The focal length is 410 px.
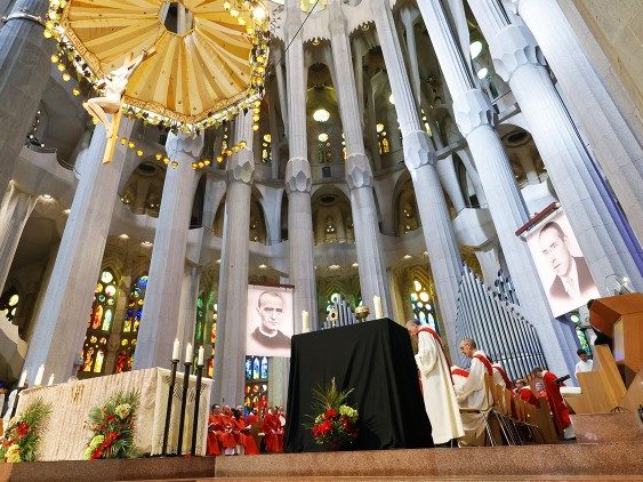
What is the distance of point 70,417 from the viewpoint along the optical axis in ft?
13.3

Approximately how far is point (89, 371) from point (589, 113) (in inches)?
778

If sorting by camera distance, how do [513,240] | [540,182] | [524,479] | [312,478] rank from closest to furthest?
[524,479] < [312,478] < [513,240] < [540,182]

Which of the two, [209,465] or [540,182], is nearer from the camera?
[209,465]

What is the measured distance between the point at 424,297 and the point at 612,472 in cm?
2044

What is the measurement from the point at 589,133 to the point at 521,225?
5.13 m

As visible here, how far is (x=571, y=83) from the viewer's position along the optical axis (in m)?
8.03

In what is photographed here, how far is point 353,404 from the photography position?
375cm

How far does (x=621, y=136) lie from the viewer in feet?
23.3

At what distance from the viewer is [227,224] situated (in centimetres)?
1645

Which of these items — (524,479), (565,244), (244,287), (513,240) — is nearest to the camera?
(524,479)

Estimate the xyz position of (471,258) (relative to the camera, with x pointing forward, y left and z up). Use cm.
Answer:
(2100, -735, -88)

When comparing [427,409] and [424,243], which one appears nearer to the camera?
[427,409]

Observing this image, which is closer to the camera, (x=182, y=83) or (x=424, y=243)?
(x=182, y=83)

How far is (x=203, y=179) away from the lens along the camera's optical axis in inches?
842

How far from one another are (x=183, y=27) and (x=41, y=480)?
6449 mm

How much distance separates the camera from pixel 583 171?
367 inches

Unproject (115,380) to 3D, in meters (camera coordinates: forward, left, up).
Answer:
(3.97, 2.05, -1.40)

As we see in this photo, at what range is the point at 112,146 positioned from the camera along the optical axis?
585 cm

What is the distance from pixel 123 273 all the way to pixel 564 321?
18349 mm

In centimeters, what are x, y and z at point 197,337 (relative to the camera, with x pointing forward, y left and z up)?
(2033, 629, -486)

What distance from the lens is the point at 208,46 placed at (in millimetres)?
6709

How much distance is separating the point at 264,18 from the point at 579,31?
14.3 feet
